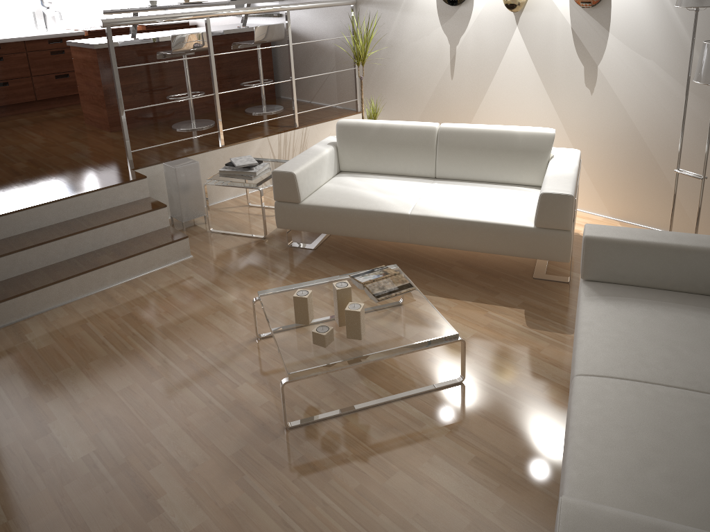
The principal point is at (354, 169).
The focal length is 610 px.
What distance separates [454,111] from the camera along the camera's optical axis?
5005 mm

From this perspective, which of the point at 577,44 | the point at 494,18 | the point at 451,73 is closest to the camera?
the point at 577,44

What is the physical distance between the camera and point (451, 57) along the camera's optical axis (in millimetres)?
4892

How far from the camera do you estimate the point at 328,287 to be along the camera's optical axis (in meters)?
2.96

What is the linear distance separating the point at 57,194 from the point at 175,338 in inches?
58.2

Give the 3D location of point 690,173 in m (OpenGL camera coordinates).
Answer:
(1.80, -0.02, -3.25)

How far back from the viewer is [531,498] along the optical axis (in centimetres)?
203

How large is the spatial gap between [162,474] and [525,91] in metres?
3.44

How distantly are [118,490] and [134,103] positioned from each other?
4.04m

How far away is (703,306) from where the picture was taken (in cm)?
238

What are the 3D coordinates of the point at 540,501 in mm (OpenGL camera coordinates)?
(617, -1107, -2021)

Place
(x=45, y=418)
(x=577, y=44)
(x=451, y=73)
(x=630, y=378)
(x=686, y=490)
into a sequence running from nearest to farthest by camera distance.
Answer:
(x=686, y=490), (x=630, y=378), (x=45, y=418), (x=577, y=44), (x=451, y=73)

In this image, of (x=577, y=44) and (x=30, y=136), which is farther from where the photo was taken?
(x=30, y=136)

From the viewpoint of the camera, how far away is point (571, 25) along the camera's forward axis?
410 centimetres

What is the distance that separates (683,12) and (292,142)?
10.2 feet

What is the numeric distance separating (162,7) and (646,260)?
450 centimetres

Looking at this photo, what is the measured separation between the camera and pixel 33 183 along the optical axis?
13.5 ft

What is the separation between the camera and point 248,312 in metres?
3.26

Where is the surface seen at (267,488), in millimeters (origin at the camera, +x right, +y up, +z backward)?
(-307, -1118, -2126)

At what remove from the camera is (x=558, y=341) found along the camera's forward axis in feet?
9.42

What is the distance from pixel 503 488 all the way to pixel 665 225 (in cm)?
253

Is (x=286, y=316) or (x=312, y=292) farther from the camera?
(x=312, y=292)

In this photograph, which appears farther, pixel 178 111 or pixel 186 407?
pixel 178 111
